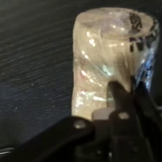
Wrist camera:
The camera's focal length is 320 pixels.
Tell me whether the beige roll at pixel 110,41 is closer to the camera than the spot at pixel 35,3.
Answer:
yes
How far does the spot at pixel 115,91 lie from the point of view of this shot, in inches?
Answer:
6.2 in
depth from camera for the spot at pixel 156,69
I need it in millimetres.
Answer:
429 mm
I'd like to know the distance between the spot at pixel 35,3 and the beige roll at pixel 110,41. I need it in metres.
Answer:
0.255 m
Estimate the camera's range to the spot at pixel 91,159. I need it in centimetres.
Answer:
12.3 cm
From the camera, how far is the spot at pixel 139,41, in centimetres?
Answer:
16.1 cm
